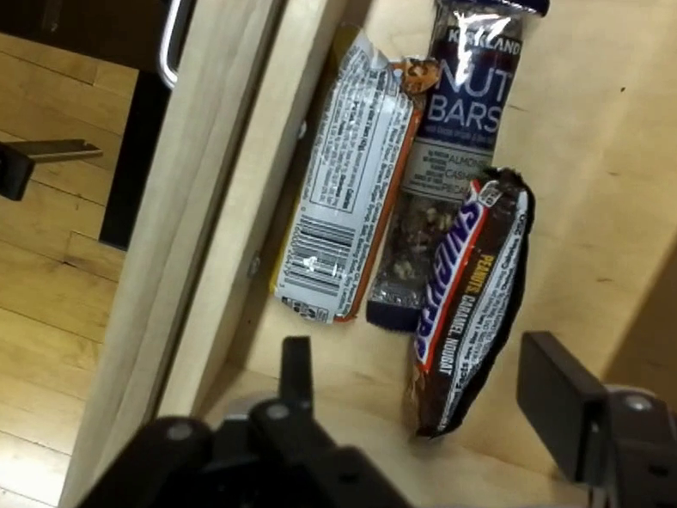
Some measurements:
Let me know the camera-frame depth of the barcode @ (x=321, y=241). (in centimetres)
27.3 centimetres.
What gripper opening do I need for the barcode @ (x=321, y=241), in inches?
Maybe 1.0 inches.
